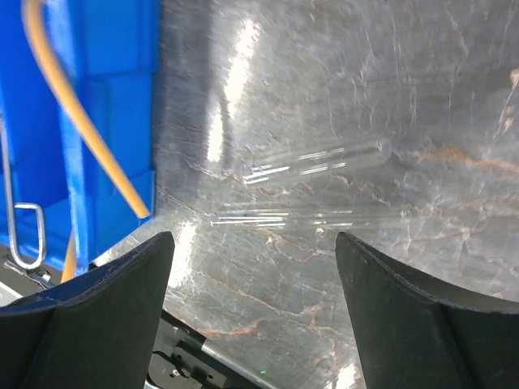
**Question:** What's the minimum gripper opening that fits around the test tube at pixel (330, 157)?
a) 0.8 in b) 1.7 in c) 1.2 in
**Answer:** a) 0.8 in

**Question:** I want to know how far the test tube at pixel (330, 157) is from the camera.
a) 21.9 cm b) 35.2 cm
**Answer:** a) 21.9 cm

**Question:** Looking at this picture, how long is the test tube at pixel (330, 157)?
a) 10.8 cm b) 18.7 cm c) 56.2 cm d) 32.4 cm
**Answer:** a) 10.8 cm

